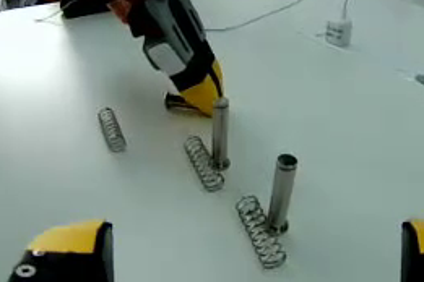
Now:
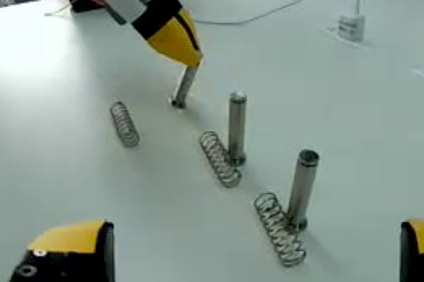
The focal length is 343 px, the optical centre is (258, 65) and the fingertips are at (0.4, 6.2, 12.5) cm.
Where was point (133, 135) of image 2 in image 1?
[120, 140]
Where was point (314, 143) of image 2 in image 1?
[293, 146]
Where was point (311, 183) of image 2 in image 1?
[290, 187]
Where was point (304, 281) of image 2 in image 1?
out of view
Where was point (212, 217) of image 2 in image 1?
[197, 220]
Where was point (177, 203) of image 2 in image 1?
[165, 206]
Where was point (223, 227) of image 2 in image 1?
[208, 230]
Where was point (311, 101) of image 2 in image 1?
[295, 105]
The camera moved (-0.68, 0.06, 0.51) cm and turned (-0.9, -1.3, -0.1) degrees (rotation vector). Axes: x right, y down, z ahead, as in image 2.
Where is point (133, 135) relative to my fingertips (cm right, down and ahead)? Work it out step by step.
Same point in image 1: (120, 140)
Lens distortion: too large to triangulate
Estimated depth ≈ 25.9 cm
Right of the camera ≈ -10.0 cm
Down from the camera ≈ 5.6 cm
From the fingertips = (right, down, depth) - fingertips = (-10.0, 5.6, 25.9) - (0.4, 6.2, 12.5) = (-10.4, -0.6, 13.4) cm
Between the fingers? no
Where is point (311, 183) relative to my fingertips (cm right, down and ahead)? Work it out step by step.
Same point in image 1: (290, 187)
Lens distortion: small
Without the rotation = (290, 187) rotated by (0.9, 1.3, 0.1) degrees = (297, 181)
Parallax in x = 297 - 311 = -14 px
Pixels from centre = 297 - 258 = 39 px
Depth = (focal length * move right - pixels from centre * move ahead) / parallax = (343 * (-0.68) - 39 * 0.51) / (-14) = (-233.24 - 19.89) / (-14) = -253.13 / (-14) = 18.1 cm
Right of the camera ≈ 2.9 cm
Down from the camera ≈ 6.6 cm
From the fingertips = (right, down, depth) - fingertips = (2.9, 6.6, 18.1) - (0.4, 6.2, 12.5) = (2.5, 0.4, 5.6) cm
Between the fingers? no
